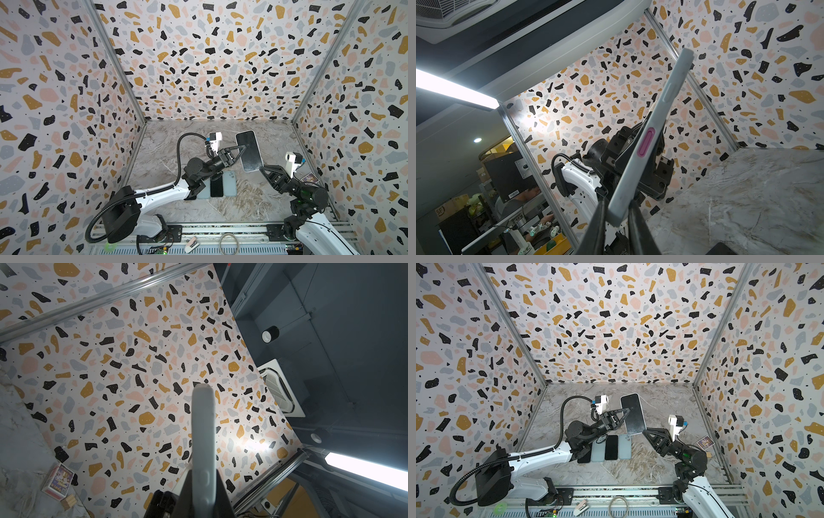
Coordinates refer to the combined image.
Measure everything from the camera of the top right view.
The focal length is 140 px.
> Work out how far the gripper fingertips are from the case at <654, 123>.
The case at <654, 123> sits 0.059 meters from the gripper's fingertips.
> Work out how far the gripper fingertips are from the pink side button at <646, 142>.
The pink side button at <646, 142> sits 0.045 meters from the gripper's fingertips.
